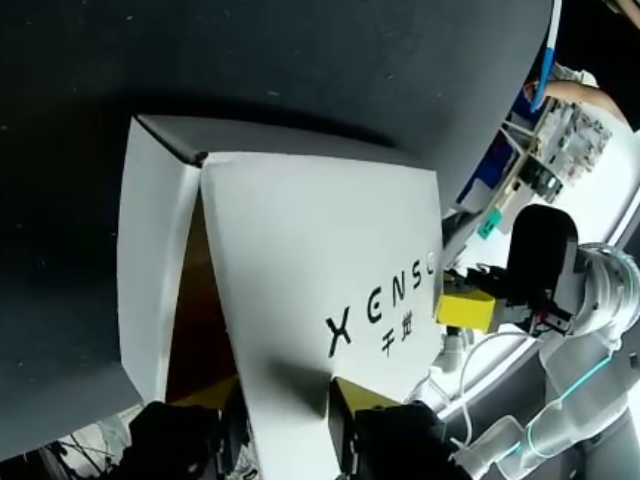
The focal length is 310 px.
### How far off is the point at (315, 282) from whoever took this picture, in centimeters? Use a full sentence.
The image puts the point at (315, 282) at a depth of 10.5 centimeters.

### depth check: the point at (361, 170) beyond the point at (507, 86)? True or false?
False

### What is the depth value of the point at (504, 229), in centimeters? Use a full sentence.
The point at (504, 229) has a depth from the camera of 393.2 centimeters.

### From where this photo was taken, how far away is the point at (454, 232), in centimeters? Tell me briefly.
The point at (454, 232) sits 121.5 centimeters from the camera.

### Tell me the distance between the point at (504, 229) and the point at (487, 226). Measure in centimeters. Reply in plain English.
Straight-line distance, the point at (504, 229) to the point at (487, 226): 33.0 centimeters.

